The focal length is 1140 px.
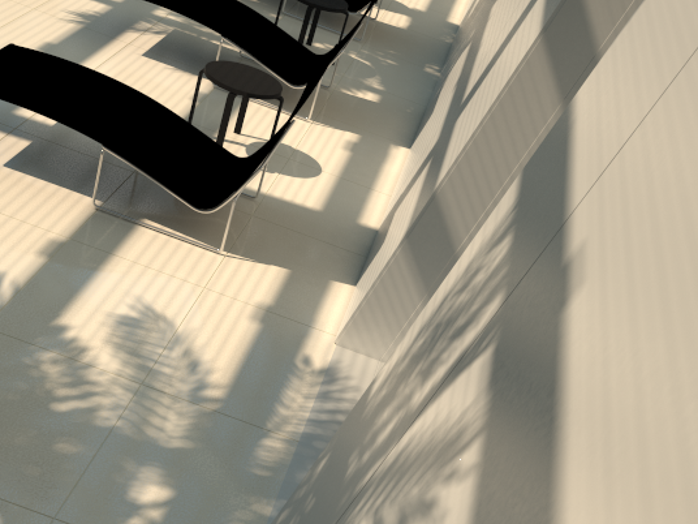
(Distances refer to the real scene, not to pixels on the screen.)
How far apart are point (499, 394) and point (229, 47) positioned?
8342 mm

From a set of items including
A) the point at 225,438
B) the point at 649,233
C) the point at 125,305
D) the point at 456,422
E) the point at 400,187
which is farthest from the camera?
the point at 400,187

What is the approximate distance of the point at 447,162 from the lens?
622 centimetres

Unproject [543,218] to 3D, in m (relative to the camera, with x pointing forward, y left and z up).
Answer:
(3.08, -0.51, 0.11)

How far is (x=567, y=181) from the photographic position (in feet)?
10.1

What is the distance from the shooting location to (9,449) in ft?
15.8

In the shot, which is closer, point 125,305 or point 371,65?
point 125,305

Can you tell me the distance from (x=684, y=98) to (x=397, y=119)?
25.3 ft

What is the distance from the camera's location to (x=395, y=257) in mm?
6186

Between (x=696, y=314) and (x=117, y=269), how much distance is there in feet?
16.7

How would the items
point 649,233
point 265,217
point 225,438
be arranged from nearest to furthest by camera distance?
point 649,233 → point 225,438 → point 265,217

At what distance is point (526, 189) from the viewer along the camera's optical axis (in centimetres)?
356

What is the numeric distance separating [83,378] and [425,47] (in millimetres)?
7658

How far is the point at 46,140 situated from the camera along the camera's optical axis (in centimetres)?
764

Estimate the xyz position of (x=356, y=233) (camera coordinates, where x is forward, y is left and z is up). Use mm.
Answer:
(7842, -47, 176)

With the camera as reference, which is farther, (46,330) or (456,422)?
(46,330)

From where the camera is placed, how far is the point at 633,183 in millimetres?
2446

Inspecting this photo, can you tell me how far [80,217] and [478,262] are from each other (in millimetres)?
3829

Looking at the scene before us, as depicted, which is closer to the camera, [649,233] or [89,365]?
[649,233]

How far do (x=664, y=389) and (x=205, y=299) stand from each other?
16.4ft

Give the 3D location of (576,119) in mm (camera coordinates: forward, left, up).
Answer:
(3472, -660, 402)

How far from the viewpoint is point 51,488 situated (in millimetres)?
4677

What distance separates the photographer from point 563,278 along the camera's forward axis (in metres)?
2.52
